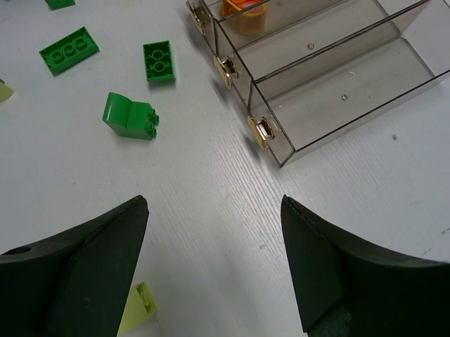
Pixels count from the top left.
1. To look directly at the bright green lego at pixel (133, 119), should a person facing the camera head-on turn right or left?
right
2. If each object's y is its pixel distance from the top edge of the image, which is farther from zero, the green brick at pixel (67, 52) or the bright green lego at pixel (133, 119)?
the bright green lego
